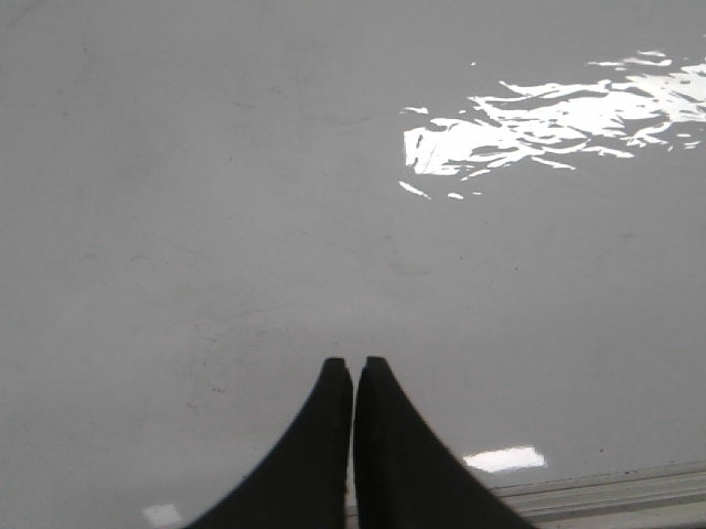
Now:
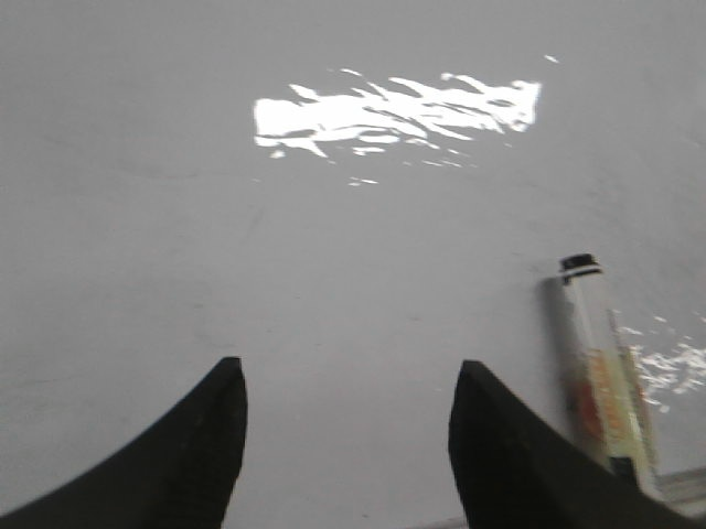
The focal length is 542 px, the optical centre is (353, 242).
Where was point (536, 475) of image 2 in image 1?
on the gripper
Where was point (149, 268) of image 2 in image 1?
[341, 206]
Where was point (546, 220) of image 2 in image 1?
out of view
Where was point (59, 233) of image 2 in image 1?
[262, 182]
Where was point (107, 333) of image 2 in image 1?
[310, 267]
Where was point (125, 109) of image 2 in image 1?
[309, 68]
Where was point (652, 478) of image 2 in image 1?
out of view
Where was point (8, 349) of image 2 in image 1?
[228, 286]
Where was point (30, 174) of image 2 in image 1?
[236, 135]
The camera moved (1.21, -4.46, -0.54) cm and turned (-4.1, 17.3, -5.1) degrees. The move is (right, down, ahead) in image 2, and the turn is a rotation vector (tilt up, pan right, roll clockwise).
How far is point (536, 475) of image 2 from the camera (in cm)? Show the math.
Same point in image 1: it moves with the camera, so can't triangulate
Estimated depth ~ 7.4 cm
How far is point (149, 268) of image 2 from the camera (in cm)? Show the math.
Same point in image 1: (341, 206)
Lens distortion: small
Without the rotation = (341, 206) rotated by (4.1, -17.3, 5.1) degrees = (176, 155)
Disparity in y = 155 - 268 = -113 px
Pixels from centre = 155 - 242 = -87 px
Depth = (focal length * move down - pixels from centre * move ahead) / disparity = (542 * (-4.46) - (-87) * (-0.54)) / (-113) = (-2417.32 - 46.98) / (-113) = -2464.3 / (-113) = 21.8 cm
